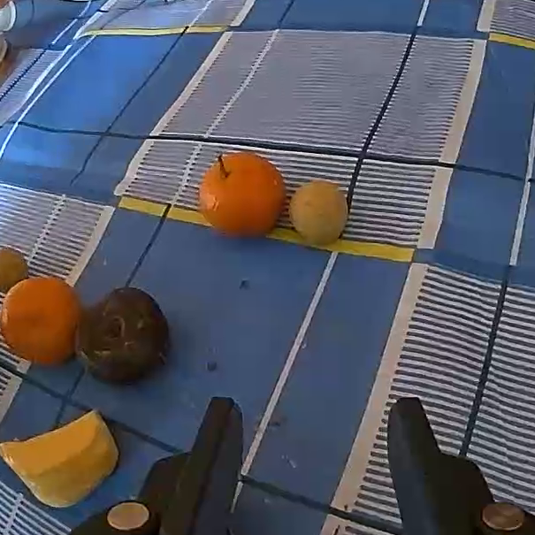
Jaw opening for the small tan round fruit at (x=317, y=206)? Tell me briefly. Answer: Probably around 26 mm.
